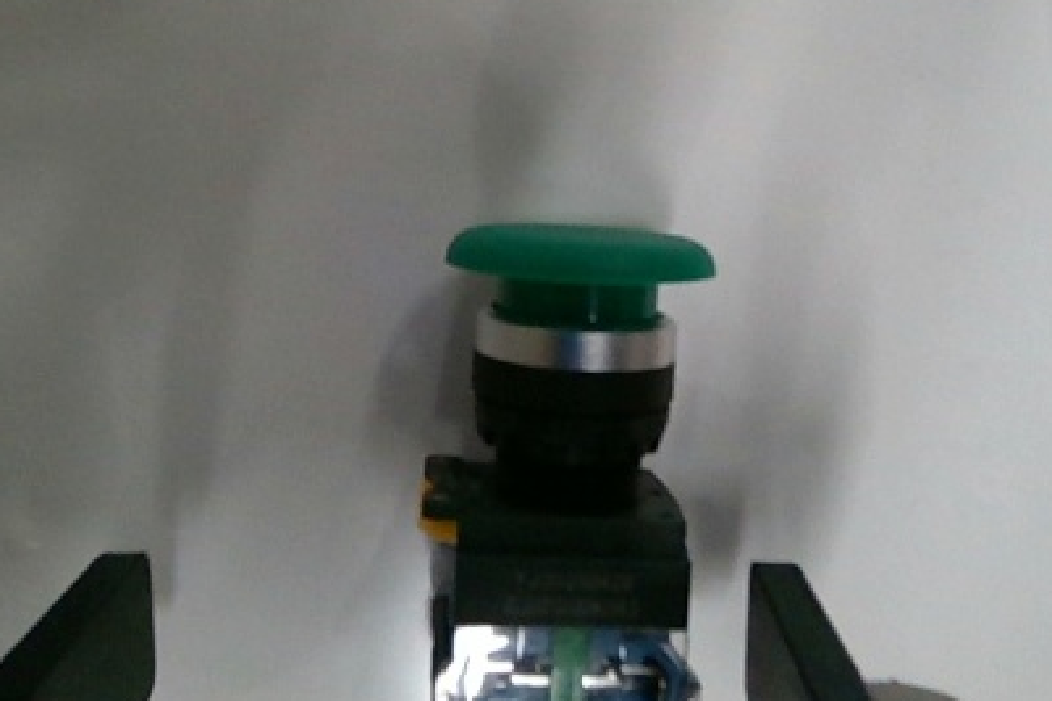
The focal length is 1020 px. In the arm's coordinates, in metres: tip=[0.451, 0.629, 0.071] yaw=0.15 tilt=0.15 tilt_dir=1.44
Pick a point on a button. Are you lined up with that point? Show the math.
Button: at (573, 473)
Spot straight below the gripper: (459, 586)
Offset right in the image ≈ 0.017 m
Offset up in the image ≈ 0.024 m
Image right, in the arm's axes = (cos(yaw), sin(yaw)) = (cos(0.15), sin(0.15)) = (0.989, 0.149)
Image up, in the arm's axes = (-sin(yaw), cos(yaw)) = (-0.149, 0.989)
Move = offset right × image right + offset up × image up = 0.017 × (0.989, 0.149) + 0.024 × (-0.149, 0.989) = (0.013, 0.026) m
Goal = tip + move = (0.451, 0.629) + (0.013, 0.026) = (0.464, 0.655) m
Length of the move = √(0.013² + 0.026²) = 0.029 m
Lined up (within 0.02 m)? 0.029 ≥ 0.02, so no
